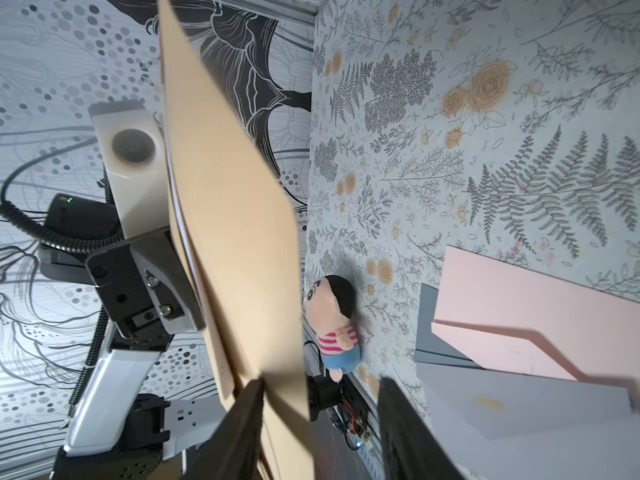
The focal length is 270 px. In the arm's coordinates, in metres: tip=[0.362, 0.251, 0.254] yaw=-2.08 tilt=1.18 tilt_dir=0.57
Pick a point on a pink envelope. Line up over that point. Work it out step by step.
Pink envelope: pixel (614, 341)
Going straight down, the gripper lands at: (322, 393)
Error right in the picture: about -0.003 m
Error up in the picture: about -0.019 m, ignoring height (the point only appears above the landing spot because of the viewpoint)
Picture right, in the arm's axes = (cos(yaw), sin(yaw)) = (cos(-2.08), sin(-2.08)) = (-0.487, -0.873)
Picture up, in the arm's axes = (-sin(yaw), cos(yaw)) = (0.873, -0.487)
Move = error right * picture right + error up * picture up = -0.003 * (-0.487, -0.873) + (-0.019) * (0.873, -0.487) = (-0.015, 0.012) m
Target = tip + move = (0.362, 0.251) + (-0.015, 0.012) = (0.347, 0.263) m
Length of the move = sqrt((-0.015)^2 + 0.012^2) = 0.019 m
Lined up already (within 0.02 m)? 0.019 < 0.02, so yes
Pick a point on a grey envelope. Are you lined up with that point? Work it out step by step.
Grey envelope: pixel (529, 427)
Going straight down, the gripper lands at: (322, 393)
Error right in the picture: about -0.052 m, ignoring height (the point only appears right of the landing spot because of the viewpoint)
Error up in the picture: about -0.106 m
Picture right, in the arm's axes = (cos(yaw), sin(yaw)) = (cos(-2.08), sin(-2.08)) = (-0.487, -0.873)
Picture up, in the arm's axes = (-sin(yaw), cos(yaw)) = (0.873, -0.487)
Move = error right * picture right + error up * picture up = -0.052 * (-0.487, -0.873) + (-0.106) * (0.873, -0.487) = (-0.067, 0.097) m
Target = tip + move = (0.362, 0.251) + (-0.067, 0.097) = (0.295, 0.348) m
Length of the move = sqrt((-0.067)^2 + 0.097^2) = 0.118 m
Lined up (within 0.02 m)? 0.118 >= 0.02, so no
